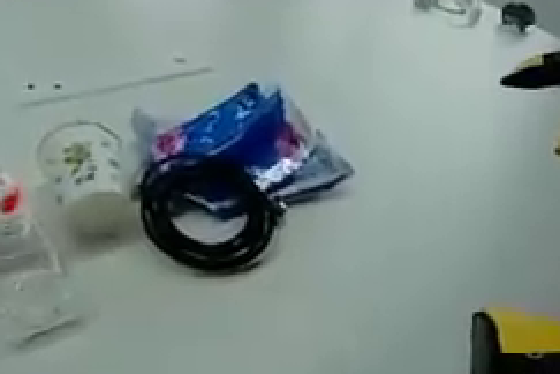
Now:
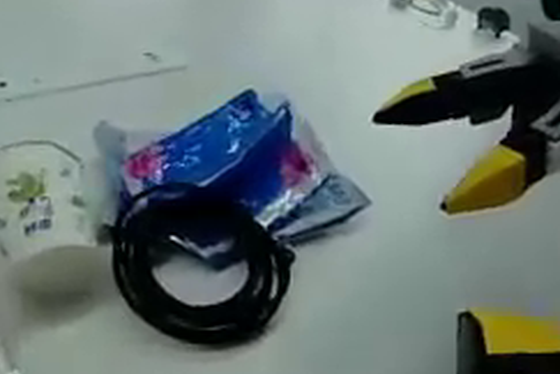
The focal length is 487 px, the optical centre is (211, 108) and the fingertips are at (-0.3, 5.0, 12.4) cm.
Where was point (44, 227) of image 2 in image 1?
[90, 179]
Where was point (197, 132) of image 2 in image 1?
[211, 117]
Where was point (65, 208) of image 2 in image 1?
[105, 168]
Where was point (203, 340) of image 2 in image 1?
[211, 268]
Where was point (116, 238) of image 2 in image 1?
[143, 195]
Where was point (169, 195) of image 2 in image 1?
[186, 162]
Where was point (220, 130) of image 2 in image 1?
[229, 115]
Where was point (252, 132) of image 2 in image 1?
[253, 116]
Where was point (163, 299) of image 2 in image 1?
[180, 238]
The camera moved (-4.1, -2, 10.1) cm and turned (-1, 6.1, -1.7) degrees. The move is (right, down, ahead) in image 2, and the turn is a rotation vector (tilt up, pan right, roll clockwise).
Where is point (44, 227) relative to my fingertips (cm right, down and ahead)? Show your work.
In image 1: (90, 179)
Lens distortion: too large to triangulate
Estimated depth ≈ 24.7 cm
Right of the camera ≈ -9.0 cm
Down from the camera ≈ 6.4 cm
Offset = (right, down, depth) - fingertips = (-9.0, 6.4, 24.7) - (-0.3, 5.0, 12.4) = (-8.7, 1.4, 12.3) cm
Is that point where the fingertips would close? no
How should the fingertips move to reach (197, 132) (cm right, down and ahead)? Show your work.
In image 1: (211, 117)
Lens distortion: small
Without the rotation = (211, 117) rotated by (1, -6.1, 1.7) degrees = (159, 108)
Parallax in x = 159 - 197 = -38 px
Pixels from centre = 159 - 211 = -52 px
Depth = (focal length * move right - pixels from centre * move ahead) / parallax = (487 * (-4.1) - (-52) * 10.1) / (-38) = (-1996.7 - (-525.2)) / (-38) = -1471.5 / (-38) = 38.7 cm
Right of the camera = (x - centre x) * depth / focal length = (197 - 211) * 38.7 / 487 = -1.1 cm
Down from the camera = (y - centre y) * depth / focal length = (132 - 108) * 38.7 / 487 = 1.9 cm
Offset = (right, down, depth) - fingertips = (-1.1, 1.9, 38.7) - (-0.3, 5.0, 12.4) = (-0.8, -3.1, 26.3) cm
Is that point where the fingertips would close? no
